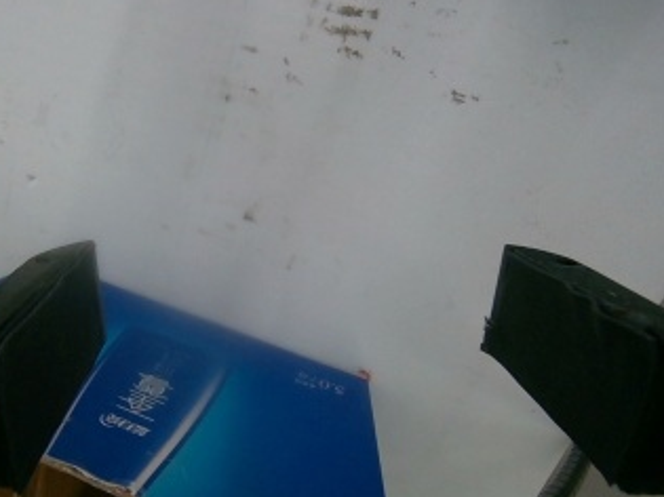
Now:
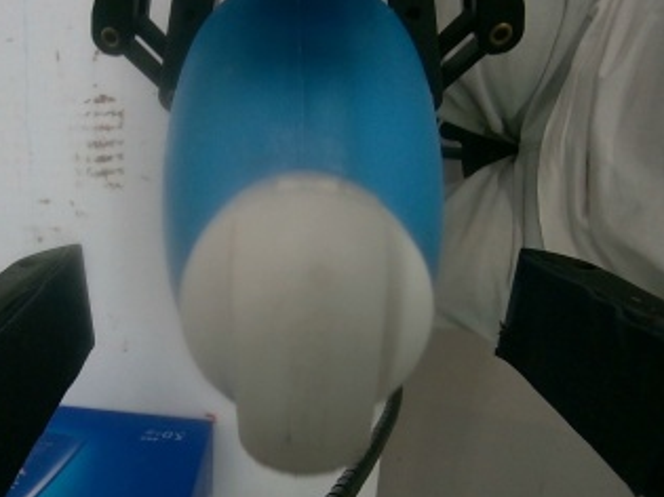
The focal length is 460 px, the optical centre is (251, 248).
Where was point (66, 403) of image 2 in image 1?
[192, 310]
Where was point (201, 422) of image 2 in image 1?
[355, 378]
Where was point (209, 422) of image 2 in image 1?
[364, 380]
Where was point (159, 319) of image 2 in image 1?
[346, 241]
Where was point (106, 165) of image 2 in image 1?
[350, 20]
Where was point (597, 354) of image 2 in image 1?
on the gripper
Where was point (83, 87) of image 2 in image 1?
out of view
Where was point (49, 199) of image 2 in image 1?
[258, 47]
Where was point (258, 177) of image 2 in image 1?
moved
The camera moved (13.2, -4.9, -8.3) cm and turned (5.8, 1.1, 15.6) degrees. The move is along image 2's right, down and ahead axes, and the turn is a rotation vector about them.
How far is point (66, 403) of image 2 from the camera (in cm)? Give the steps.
Same point in image 1: (192, 310)
Lens distortion: small
Corrected for the turn = (192, 310) rotated by (-5.8, -1.1, -15.6) degrees = (207, 373)
Disparity in x = 207 - 66 = 141 px
Pixels from centre = 207 - 251 = -44 px
Depth = (focal length * move right - pixels from centre * move ahead) / disparity = (460 * 13.2 - (-44) * (-8.3)) / 141 = (6072 - 365.2) / 141 = 5706.8 / 141 = 40.5 cm
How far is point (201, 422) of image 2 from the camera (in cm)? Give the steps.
Same point in image 1: (355, 378)
Lens distortion: small
Corrected for the turn = (355, 378) rotated by (-5.8, -1.1, -15.6) degrees = (387, 396)
Disparity in x = 387 - 201 = 186 px
Pixels from centre = 387 - 251 = 136 px
Depth = (focal length * move right - pixels from centre * move ahead) / disparity = (460 * 13.2 - 136 * (-8.3)) / 186 = (6072 - (-1128.8)) / 186 = 7200.8 / 186 = 38.7 cm
